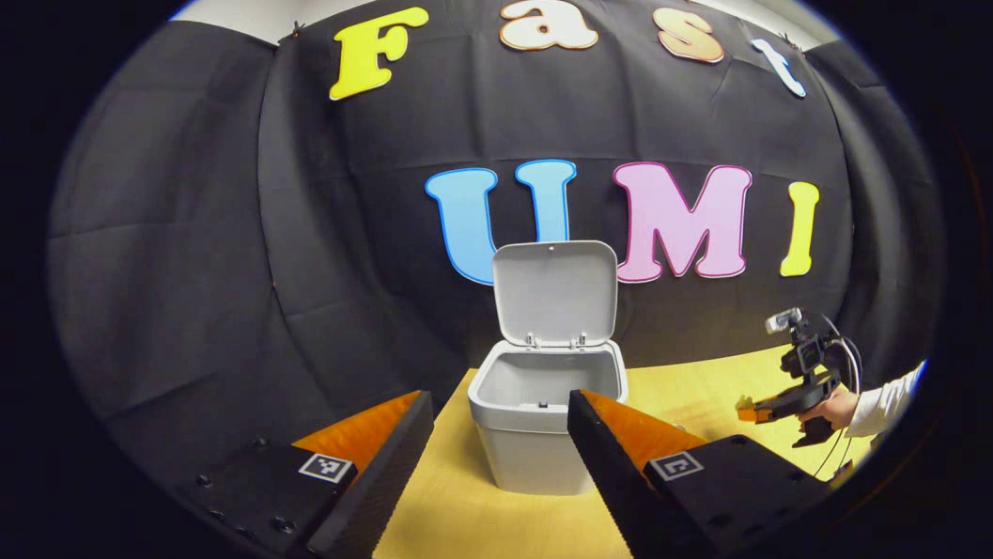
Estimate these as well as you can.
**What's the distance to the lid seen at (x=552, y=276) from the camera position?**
about 46.3 centimetres

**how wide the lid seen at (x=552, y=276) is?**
about 19.7 centimetres

